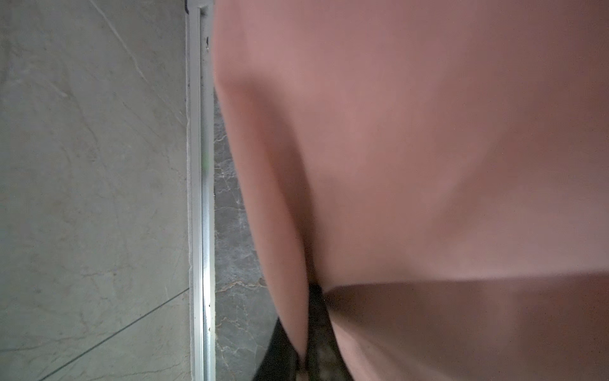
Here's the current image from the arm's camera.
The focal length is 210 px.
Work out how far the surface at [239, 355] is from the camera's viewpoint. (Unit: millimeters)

130 millimeters, roughly.

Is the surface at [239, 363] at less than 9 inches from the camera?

yes

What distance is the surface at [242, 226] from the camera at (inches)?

Maybe 4.7 inches.

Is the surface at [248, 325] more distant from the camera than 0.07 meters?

yes

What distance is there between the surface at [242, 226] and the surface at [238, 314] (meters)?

I'd say 0.051 meters.

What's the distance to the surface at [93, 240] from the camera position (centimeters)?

14.8 centimeters, roughly.

